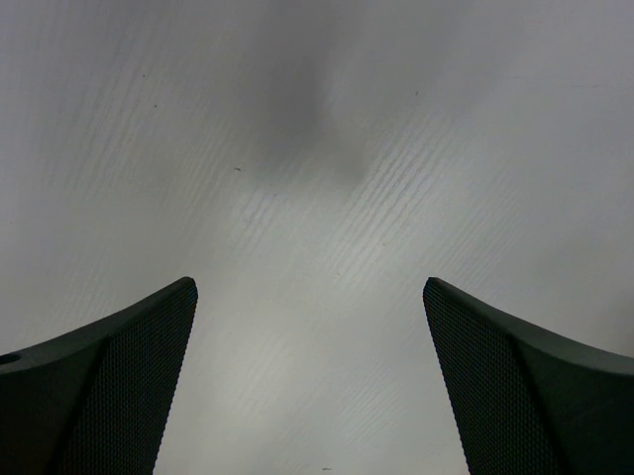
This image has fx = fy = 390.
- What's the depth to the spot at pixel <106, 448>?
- 87 millimeters.
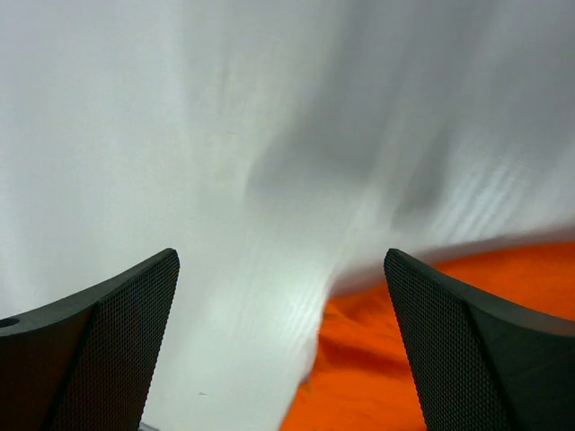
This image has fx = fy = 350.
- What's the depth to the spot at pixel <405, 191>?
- 149 millimeters.
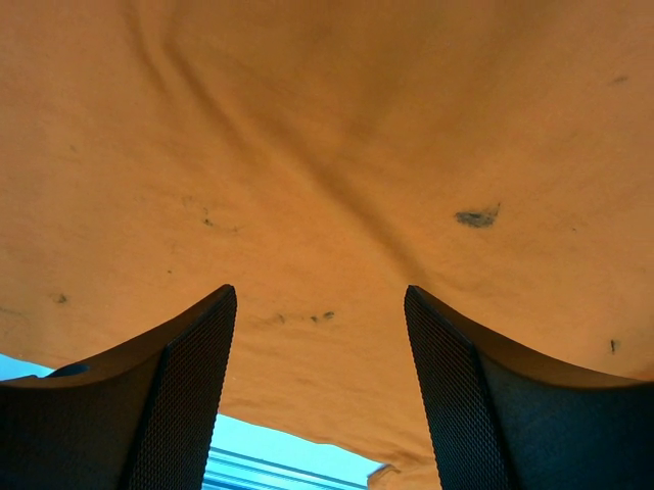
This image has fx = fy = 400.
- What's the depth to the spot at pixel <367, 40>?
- 157 millimeters.
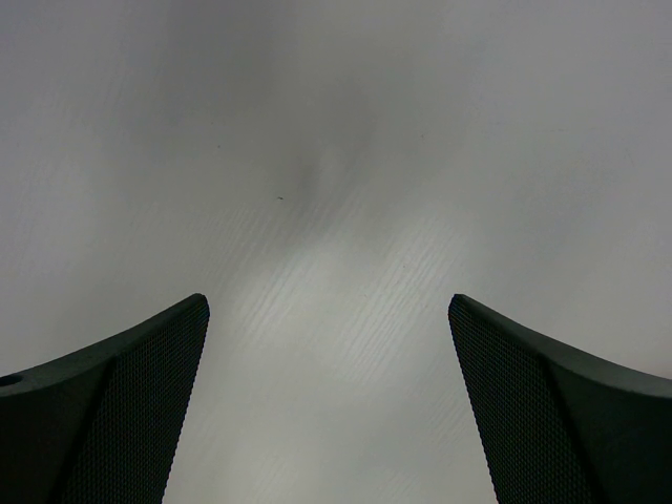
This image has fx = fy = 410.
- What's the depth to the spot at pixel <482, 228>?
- 242 millimeters.
